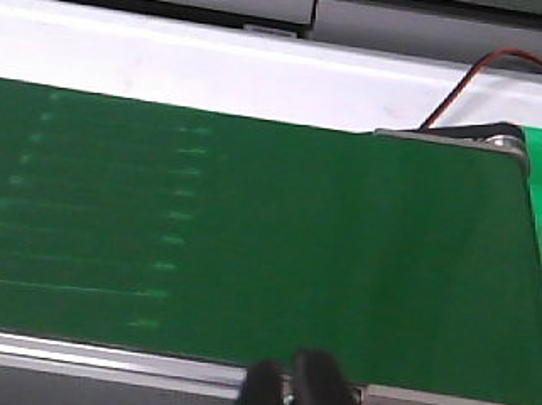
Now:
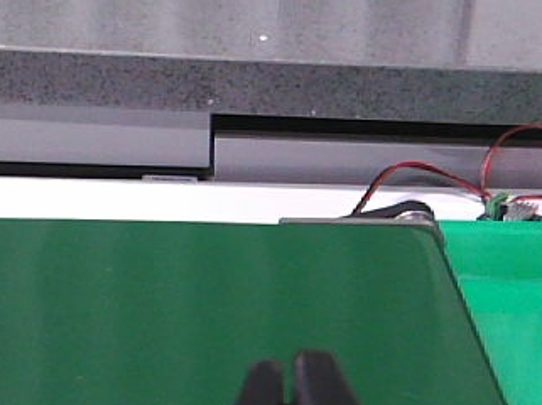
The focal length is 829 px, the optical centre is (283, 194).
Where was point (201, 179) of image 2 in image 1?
[300, 36]
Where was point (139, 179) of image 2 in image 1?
[239, 29]
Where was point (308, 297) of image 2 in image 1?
[393, 220]
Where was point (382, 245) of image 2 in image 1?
[468, 172]
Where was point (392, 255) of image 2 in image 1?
[478, 182]
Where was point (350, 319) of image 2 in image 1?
[429, 249]
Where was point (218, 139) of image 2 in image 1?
out of view
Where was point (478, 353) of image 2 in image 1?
[541, 302]
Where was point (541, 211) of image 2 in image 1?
out of view
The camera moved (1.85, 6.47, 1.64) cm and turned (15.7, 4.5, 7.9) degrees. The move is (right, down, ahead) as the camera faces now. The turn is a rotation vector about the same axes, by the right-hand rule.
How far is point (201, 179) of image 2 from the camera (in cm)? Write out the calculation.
Match in image 1: (300, 36)
Lens distortion: small
Without the rotation = (300, 36) rotated by (-15.7, -4.5, -7.9) degrees = (229, 268)
Parallax in y = 268 − 179 = 89 px
Pixels from centre = 268 − 194 = 74 px
Depth = (focal length × move down − pixels from centre × move ahead) ÷ parallax = (829 × 6.47 − 74 × 1.64) ÷ 89 = (5363.63 − 121.36) ÷ 89 = 5242.27 ÷ 89 = 58.9 cm
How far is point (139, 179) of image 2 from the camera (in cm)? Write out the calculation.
Match in image 1: (239, 29)
Lens distortion: small
Without the rotation = (239, 29) rotated by (-15.7, -4.5, -7.9) degrees = (168, 269)
Parallax in y = 269 − 179 = 90 px
Pixels from centre = 269 − 194 = 75 px
Depth = (focal length × move down − pixels from centre × move ahead) ÷ parallax = (829 × 6.47 − 75 × 1.64) ÷ 90 = (5363.63 − 123) ÷ 90 = 5240.63 ÷ 90 = 58.2 cm
